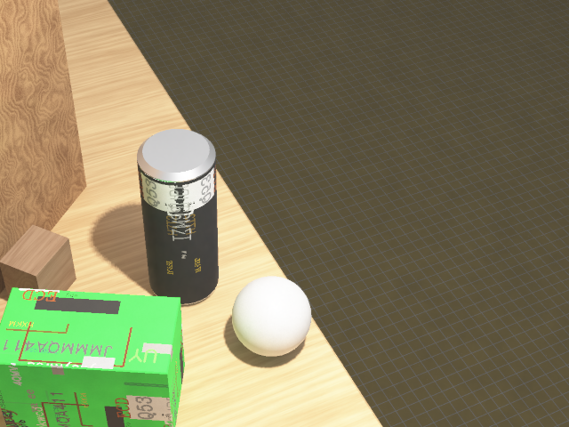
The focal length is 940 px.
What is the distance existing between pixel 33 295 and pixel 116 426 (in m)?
0.10

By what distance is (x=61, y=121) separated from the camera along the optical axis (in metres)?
0.72

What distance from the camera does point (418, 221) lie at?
6.823 feet

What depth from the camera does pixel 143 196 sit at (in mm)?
639

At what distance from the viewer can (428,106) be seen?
2.37m

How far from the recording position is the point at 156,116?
0.86 metres

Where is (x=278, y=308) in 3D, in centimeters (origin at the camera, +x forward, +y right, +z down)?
(63.9, -0.4, 6.5)

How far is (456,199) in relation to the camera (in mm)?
2133

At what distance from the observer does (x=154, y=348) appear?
583mm

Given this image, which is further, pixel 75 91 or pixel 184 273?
pixel 75 91

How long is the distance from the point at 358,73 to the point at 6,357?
77.83 inches

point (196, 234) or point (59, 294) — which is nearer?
point (59, 294)

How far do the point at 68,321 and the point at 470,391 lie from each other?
1291mm

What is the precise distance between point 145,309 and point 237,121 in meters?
1.72

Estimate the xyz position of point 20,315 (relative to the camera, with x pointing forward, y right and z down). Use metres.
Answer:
(0.598, -0.168, 0.065)

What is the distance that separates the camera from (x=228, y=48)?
8.279ft

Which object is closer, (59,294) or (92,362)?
(92,362)

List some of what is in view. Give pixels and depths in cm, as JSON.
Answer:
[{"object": "can", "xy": [180, 213], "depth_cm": 63.5}]
